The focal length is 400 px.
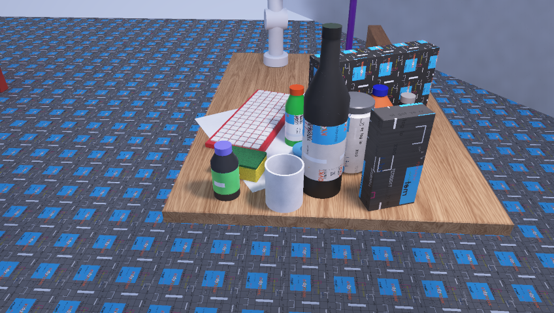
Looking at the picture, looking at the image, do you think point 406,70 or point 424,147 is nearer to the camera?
point 424,147

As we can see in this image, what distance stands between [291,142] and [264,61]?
50.2 centimetres

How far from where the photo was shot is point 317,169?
0.694 metres

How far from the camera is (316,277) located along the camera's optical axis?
5.509 feet

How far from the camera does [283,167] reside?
0.721 m

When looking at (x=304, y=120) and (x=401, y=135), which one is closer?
(x=401, y=135)

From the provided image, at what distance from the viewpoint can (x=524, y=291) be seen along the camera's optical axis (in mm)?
1616

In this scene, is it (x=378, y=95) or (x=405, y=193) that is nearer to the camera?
(x=405, y=193)

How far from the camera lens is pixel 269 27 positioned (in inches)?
47.80

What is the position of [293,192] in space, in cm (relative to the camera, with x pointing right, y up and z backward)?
(2.7, -6.1, -67.4)

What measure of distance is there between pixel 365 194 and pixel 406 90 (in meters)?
0.299

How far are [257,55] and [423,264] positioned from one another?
1.140 metres

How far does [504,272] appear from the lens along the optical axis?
170.0 cm

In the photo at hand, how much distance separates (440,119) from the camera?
0.985m

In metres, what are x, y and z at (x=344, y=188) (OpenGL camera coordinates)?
(0.128, -0.060, -0.754)

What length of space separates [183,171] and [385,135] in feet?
1.323

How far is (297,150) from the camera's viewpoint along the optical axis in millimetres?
827
